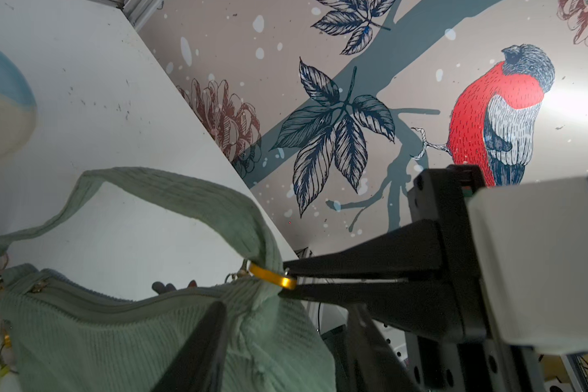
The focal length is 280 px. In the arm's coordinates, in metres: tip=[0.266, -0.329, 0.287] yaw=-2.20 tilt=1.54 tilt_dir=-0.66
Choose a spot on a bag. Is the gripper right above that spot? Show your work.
Bag: at (95, 347)
Spot straight below the gripper: below the image
Offset right in the image ~ -0.011 m
Offset up in the image ~ 0.038 m
Image right, in the arm's axes = (cos(yaw), sin(yaw)) = (cos(-2.20), sin(-2.20)) = (-0.589, -0.808)
Image up, in the arm's axes = (-sin(yaw), cos(yaw)) = (0.808, -0.589)
Move = offset right * image right + offset up * image up = -0.011 * (-0.589, -0.808) + 0.038 * (0.808, -0.589) = (0.037, -0.013) m
Target = tip + move = (0.266, -0.329) + (0.037, -0.013) = (0.303, -0.342) m
Length of the move = sqrt(0.037**2 + (-0.013)**2) = 0.039 m
Lined up (within 0.02 m)? 0.039 >= 0.02, so no
